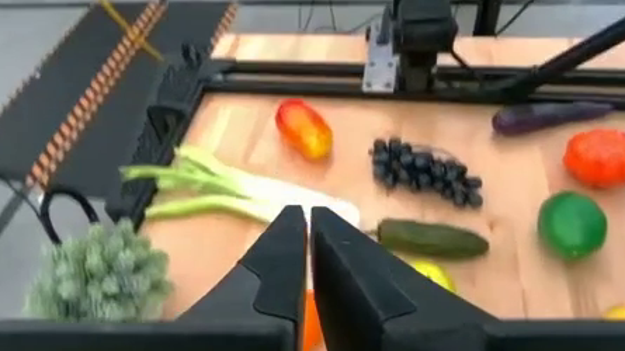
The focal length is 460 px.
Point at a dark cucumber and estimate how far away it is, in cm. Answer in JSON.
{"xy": [441, 240], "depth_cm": 53.3}
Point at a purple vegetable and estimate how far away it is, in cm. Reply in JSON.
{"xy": [518, 120], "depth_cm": 63.7}
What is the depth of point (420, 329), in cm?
5.5
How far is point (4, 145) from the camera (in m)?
2.182
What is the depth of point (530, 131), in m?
0.653
